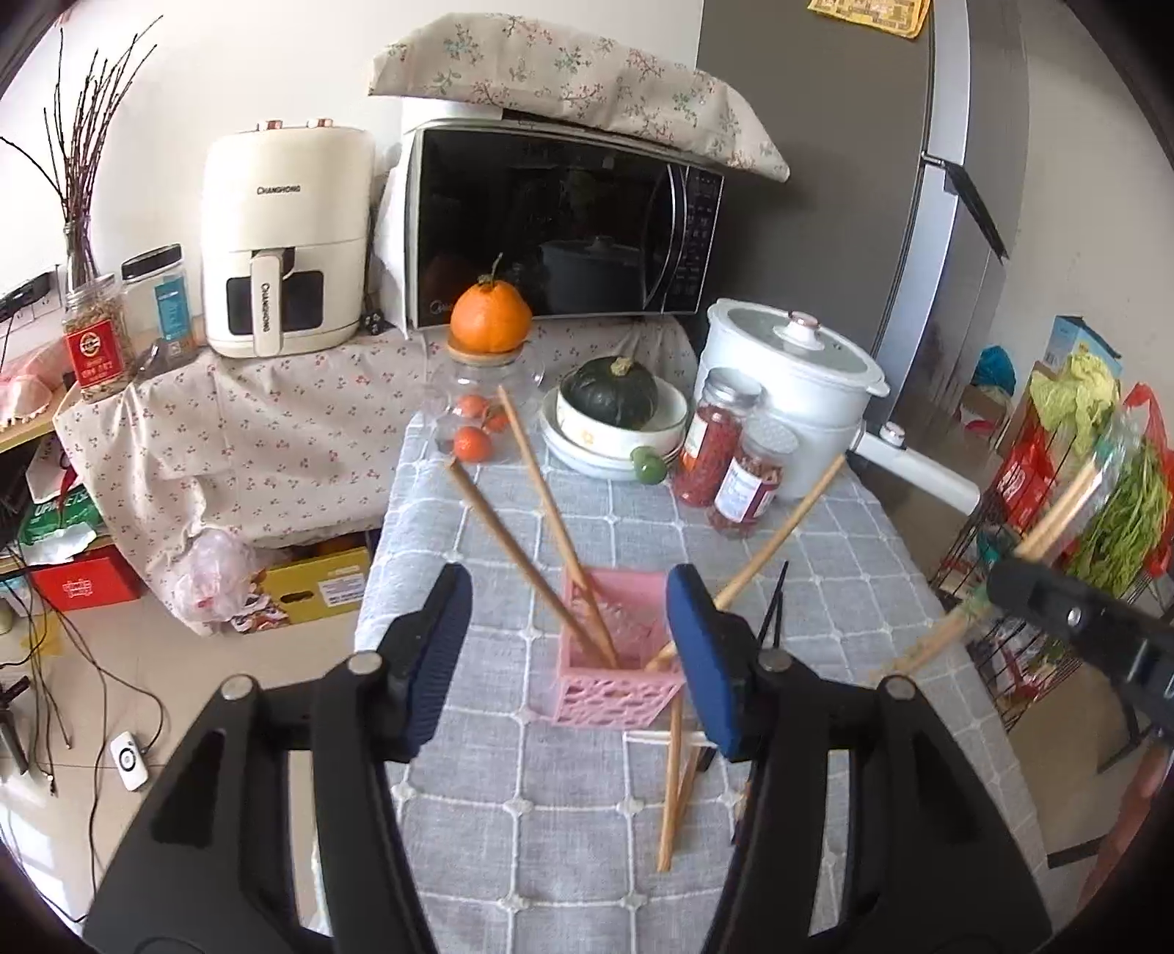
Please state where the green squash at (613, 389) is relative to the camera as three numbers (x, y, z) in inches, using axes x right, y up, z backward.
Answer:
(1.9, 3.0, -18.7)
